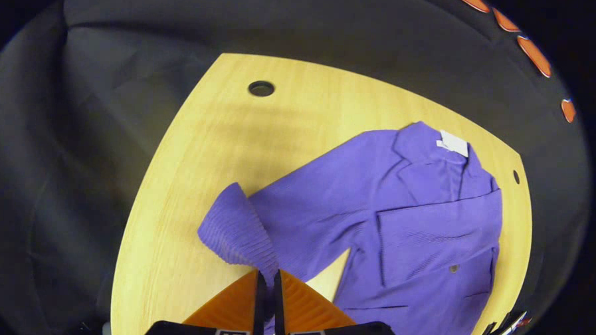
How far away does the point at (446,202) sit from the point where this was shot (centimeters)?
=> 32.4
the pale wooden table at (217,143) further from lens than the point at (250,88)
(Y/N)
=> N
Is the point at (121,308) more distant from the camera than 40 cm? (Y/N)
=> N
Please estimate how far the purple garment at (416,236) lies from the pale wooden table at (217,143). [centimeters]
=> 36.0
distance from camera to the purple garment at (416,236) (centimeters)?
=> 28.4
